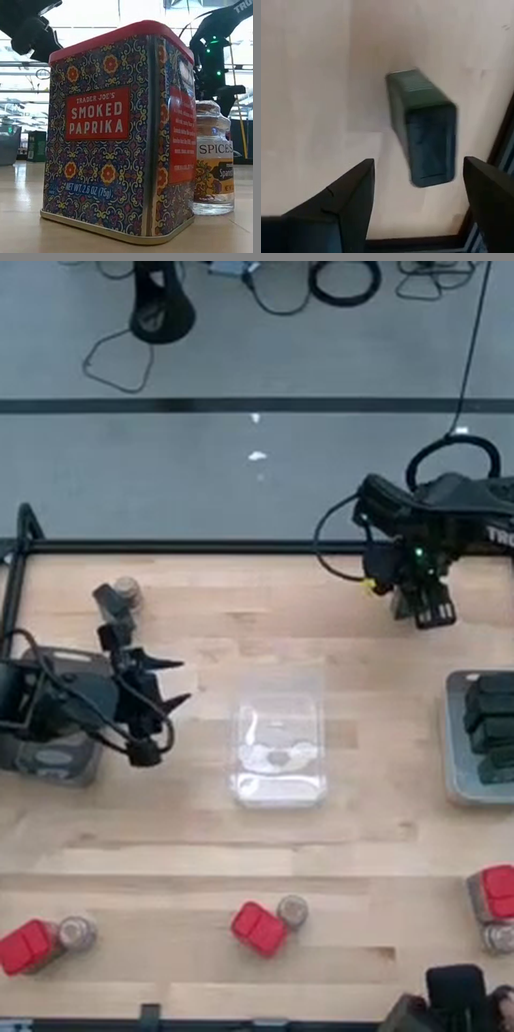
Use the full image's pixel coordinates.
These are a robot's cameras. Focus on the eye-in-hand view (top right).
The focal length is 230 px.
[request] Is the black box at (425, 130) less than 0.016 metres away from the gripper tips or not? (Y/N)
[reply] N.
